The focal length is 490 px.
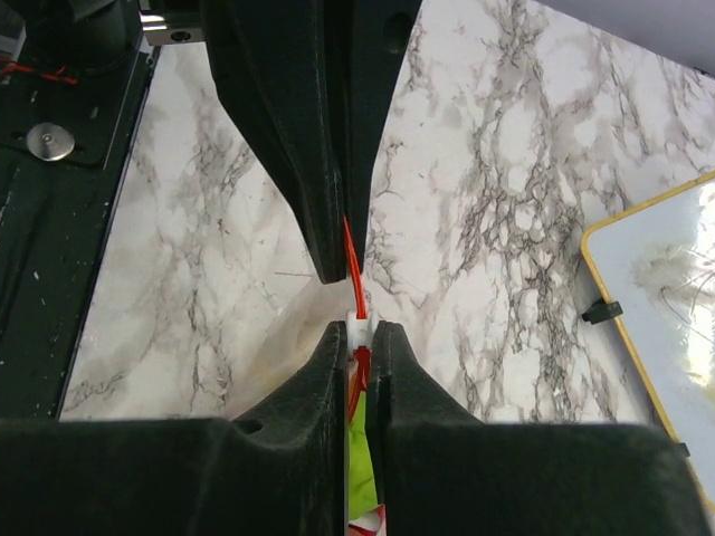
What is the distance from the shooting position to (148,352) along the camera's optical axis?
1.150ft

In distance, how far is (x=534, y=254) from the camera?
0.473m

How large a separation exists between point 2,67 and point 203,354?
9.96 inches

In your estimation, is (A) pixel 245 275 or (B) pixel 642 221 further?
(B) pixel 642 221

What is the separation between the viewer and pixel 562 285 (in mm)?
474

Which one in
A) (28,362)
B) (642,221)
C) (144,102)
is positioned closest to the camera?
(28,362)

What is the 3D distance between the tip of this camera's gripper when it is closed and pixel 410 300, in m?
0.275

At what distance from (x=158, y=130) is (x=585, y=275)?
42.1 cm

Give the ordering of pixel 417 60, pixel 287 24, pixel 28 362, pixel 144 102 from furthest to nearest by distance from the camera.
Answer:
pixel 417 60
pixel 144 102
pixel 28 362
pixel 287 24

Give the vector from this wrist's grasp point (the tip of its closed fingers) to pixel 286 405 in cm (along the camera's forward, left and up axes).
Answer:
(-6.6, 1.5, -0.4)

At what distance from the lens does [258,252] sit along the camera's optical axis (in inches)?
15.42

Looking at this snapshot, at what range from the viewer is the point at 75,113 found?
1.218 ft

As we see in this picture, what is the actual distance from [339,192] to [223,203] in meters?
0.274

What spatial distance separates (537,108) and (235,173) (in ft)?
1.110

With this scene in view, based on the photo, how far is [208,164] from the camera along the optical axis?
39.8cm

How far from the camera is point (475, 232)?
0.458 m

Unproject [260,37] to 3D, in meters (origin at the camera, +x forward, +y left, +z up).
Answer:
(0.108, 0.021, 0.051)

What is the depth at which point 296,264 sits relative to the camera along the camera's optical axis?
0.399 m

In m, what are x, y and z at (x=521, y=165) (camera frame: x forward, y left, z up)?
(0.497, -0.172, 0.107)

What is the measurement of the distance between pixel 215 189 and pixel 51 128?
0.386 feet

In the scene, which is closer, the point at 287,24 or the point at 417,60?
the point at 287,24

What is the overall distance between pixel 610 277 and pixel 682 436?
0.163m

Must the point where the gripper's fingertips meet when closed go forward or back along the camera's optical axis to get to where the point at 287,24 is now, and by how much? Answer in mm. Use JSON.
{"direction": "back", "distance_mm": 42}

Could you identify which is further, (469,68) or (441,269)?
(469,68)

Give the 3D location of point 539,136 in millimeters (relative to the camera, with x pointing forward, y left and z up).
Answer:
(514, -198, 143)

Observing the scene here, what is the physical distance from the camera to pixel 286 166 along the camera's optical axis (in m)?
0.159

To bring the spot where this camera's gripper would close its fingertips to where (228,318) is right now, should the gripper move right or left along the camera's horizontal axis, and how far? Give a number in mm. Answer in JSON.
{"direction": "left", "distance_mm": 100}
